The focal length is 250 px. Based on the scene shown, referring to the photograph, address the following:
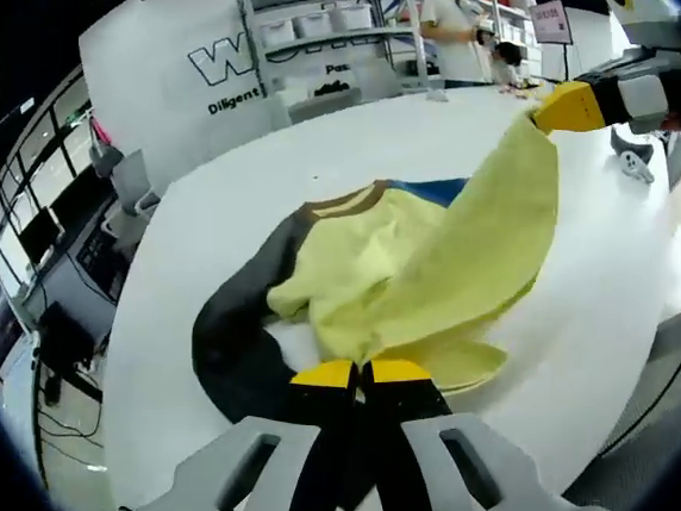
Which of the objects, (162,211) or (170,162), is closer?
(162,211)

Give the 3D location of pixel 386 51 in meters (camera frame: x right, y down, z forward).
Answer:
(0.502, -2.332, 2.175)

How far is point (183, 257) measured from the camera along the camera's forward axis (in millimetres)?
398

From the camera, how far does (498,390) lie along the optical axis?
153mm

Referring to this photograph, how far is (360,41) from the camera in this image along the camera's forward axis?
2.048 metres

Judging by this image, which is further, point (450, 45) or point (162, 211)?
point (450, 45)

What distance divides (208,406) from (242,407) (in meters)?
0.067

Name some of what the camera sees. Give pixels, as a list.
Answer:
- yellow sweater [441,256]

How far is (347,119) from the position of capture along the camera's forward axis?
0.814 m

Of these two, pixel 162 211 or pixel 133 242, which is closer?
pixel 162 211

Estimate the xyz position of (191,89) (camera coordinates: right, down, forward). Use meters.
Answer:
(-1.463, -1.555, 1.720)

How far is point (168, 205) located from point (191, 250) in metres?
0.385

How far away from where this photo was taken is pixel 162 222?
0.562 metres

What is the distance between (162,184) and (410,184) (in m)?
2.608

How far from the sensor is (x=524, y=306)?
0.646 feet

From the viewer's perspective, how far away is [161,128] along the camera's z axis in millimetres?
1744

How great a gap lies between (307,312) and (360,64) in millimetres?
2115

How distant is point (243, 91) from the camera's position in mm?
1977
